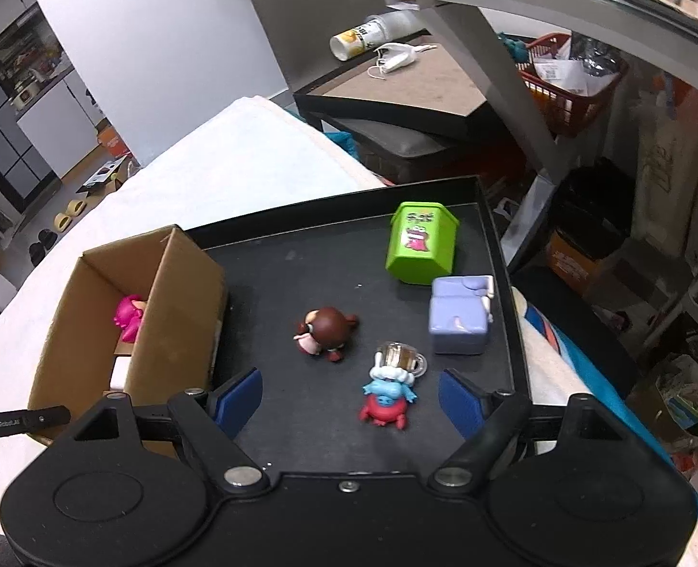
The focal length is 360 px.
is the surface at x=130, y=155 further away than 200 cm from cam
no
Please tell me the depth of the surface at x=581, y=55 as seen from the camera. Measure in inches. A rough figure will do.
15 in or so.
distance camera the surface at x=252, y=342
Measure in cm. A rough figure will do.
Somewhere near 30 cm.
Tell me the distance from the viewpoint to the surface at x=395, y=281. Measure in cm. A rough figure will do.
The surface at x=395, y=281 sits about 29 cm away.
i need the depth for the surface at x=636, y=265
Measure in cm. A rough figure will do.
Looks like 60 cm.
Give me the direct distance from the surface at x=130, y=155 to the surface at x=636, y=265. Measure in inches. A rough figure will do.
76 in
